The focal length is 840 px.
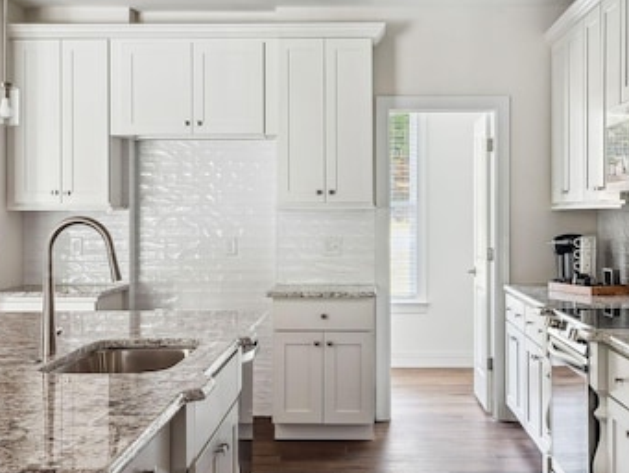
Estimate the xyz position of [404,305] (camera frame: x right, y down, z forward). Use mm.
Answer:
(822, 626, 7589)

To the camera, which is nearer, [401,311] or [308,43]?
[308,43]

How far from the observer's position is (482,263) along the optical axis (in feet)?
18.8

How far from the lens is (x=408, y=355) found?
7.59 meters

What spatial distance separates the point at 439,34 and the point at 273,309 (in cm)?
208

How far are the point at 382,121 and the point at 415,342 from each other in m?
2.84

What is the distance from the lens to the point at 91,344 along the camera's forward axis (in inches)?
109

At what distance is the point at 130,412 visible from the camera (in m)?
1.81

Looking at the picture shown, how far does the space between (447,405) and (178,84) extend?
290cm

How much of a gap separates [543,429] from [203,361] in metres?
2.26

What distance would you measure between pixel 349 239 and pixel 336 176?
506 mm

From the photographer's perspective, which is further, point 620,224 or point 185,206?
point 185,206

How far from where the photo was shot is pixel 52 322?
8.20 ft

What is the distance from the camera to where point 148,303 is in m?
5.69

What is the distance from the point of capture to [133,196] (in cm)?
563

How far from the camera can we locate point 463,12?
5.38m

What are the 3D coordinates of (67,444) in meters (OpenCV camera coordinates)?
(-0.45, 0.38, 1.57)

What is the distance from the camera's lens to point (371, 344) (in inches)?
198

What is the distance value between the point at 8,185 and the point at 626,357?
12.9 ft

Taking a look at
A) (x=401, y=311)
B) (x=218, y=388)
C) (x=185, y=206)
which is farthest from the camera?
(x=401, y=311)

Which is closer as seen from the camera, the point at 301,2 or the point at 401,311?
the point at 301,2

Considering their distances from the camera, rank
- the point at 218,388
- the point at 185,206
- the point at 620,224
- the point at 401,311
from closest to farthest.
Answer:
the point at 218,388
the point at 620,224
the point at 185,206
the point at 401,311

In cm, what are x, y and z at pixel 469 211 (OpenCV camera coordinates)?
(142, -23, 758)
